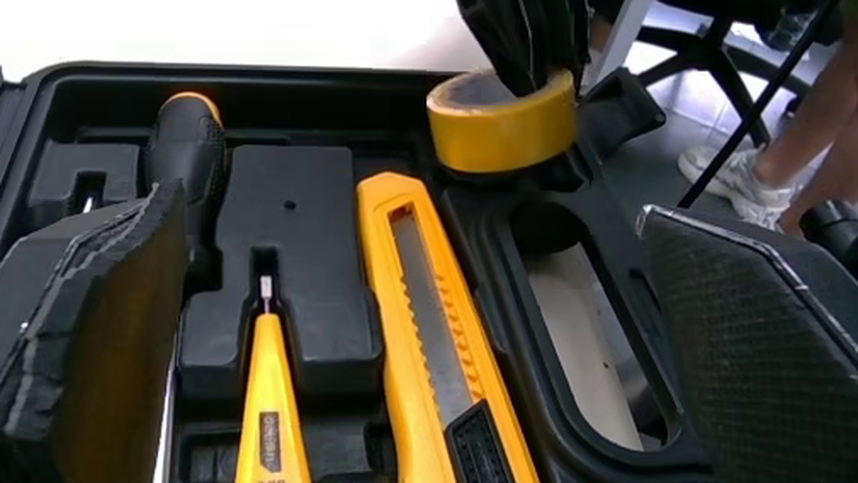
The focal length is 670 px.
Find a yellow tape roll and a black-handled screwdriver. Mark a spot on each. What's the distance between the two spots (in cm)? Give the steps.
Yellow tape roll: at (491, 130), depth ≈ 20.5 cm
Black-handled screwdriver: at (186, 150), depth ≈ 20.9 cm
Gap in the image plane ≈ 9.5 cm
Depth gap = 20.9 - 20.5 = 0.4 cm
Total distance = √(gap in the image plane² + depth gap²) = √(9.5² + 0.4²) = 9.5 cm
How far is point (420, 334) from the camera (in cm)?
18.2
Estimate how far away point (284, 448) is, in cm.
15.2
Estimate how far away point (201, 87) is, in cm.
23.5
